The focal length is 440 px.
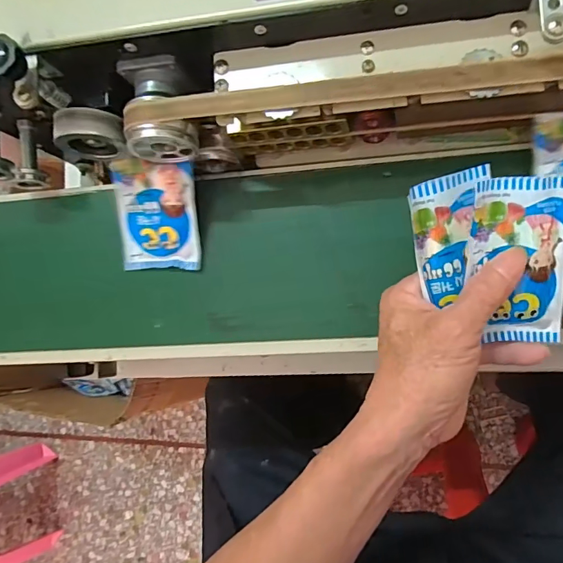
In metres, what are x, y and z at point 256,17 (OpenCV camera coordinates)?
(-0.012, -0.160, 0.283)

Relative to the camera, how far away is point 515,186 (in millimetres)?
248

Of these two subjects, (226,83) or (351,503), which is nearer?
(351,503)

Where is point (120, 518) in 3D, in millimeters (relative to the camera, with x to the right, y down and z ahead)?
(-438, 673, 1300)

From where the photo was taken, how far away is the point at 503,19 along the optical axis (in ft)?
0.861

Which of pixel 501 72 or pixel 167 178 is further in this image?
pixel 167 178

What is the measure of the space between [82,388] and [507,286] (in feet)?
3.463

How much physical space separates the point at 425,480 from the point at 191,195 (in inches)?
40.38

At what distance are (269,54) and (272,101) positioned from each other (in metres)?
0.043

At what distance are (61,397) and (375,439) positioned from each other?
3.046ft

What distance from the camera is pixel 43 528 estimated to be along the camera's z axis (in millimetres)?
1388

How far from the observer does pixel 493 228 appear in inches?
10.08

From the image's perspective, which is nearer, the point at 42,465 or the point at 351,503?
the point at 351,503

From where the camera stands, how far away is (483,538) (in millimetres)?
440

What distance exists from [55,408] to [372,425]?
0.815 m

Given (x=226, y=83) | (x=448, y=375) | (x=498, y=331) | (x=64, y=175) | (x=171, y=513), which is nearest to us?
(x=448, y=375)

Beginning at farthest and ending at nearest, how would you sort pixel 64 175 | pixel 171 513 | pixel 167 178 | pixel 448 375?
pixel 171 513
pixel 64 175
pixel 167 178
pixel 448 375

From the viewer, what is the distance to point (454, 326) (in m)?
0.240

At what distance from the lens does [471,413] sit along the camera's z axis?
106.7 centimetres

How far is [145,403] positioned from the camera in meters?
0.892

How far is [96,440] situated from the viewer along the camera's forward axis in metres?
1.382

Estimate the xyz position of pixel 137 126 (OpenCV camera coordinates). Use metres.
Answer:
(-0.095, -0.106, 0.328)

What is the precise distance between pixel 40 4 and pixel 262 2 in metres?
0.151
